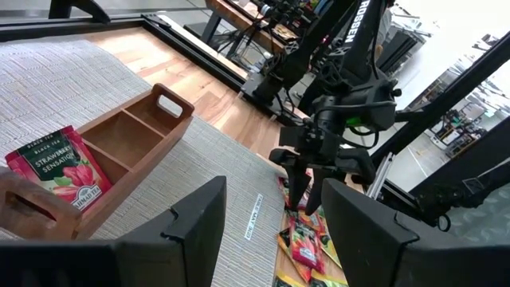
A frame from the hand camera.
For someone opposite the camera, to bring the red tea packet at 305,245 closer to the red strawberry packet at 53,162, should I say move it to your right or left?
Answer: right
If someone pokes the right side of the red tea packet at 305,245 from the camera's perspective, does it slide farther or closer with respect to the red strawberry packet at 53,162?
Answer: closer
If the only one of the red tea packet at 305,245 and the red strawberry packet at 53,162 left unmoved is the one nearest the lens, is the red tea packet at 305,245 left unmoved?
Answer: no
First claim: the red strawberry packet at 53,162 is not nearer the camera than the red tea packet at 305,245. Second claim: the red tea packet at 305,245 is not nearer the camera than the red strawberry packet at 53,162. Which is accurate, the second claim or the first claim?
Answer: the second claim
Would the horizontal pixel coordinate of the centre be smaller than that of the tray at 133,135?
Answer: no
